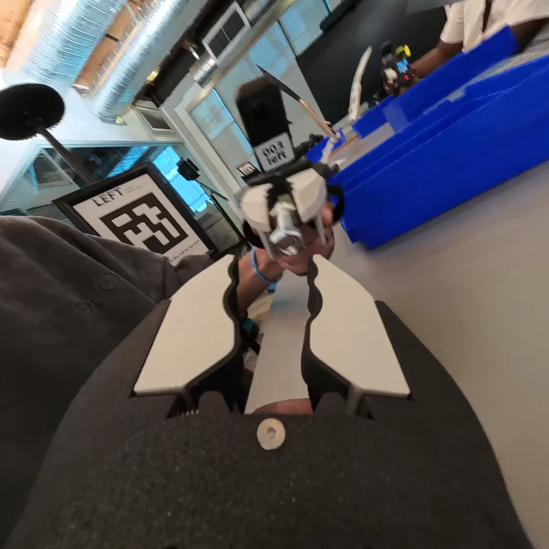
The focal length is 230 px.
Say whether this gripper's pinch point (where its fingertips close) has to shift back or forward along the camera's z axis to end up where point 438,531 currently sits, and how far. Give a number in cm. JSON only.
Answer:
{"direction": "back", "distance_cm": 10.6}

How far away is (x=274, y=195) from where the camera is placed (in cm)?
21.0

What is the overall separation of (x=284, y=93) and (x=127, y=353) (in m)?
5.461

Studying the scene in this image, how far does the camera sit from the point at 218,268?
4.41 inches

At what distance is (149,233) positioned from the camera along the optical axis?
2.004 feet

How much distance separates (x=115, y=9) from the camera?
206.1 centimetres

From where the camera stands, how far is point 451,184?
30.9 cm

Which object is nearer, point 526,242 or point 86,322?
point 526,242

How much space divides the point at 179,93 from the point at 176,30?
5.850 feet

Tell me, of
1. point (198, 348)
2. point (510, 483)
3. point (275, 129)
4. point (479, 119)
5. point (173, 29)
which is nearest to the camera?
point (198, 348)

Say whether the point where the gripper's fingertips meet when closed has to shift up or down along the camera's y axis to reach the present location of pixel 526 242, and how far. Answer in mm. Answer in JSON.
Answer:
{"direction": "up", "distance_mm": 21}

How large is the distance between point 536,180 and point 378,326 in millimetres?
359

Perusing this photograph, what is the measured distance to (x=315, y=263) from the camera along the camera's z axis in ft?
0.380

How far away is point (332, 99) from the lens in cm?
322.7

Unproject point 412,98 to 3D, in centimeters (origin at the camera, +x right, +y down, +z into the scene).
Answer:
(41.9, -53.6, 70.2)

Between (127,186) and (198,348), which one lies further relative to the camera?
(127,186)

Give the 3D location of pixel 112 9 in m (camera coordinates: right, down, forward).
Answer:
(-1.446, -2.362, 2.056)

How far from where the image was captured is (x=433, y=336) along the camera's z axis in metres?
0.199

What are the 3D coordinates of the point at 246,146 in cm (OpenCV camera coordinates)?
(-58.1, -263.9, 475.1)

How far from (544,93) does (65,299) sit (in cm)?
60.9

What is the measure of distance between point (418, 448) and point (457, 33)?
1667mm

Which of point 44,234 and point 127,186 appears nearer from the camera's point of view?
point 44,234

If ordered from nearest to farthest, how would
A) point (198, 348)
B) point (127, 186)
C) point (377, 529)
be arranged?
point (377, 529) → point (198, 348) → point (127, 186)

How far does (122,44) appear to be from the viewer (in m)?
2.556

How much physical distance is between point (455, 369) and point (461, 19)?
5.218 feet

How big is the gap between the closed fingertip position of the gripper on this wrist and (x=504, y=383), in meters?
0.168

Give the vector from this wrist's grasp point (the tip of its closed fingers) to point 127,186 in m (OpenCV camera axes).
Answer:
(-0.379, -0.218, 0.450)
